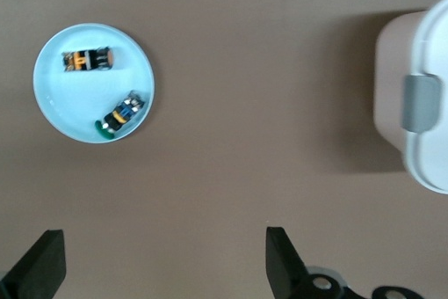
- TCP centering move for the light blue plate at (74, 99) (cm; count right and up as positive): [-17.3, 3.9]
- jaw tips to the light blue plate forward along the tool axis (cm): 38.1
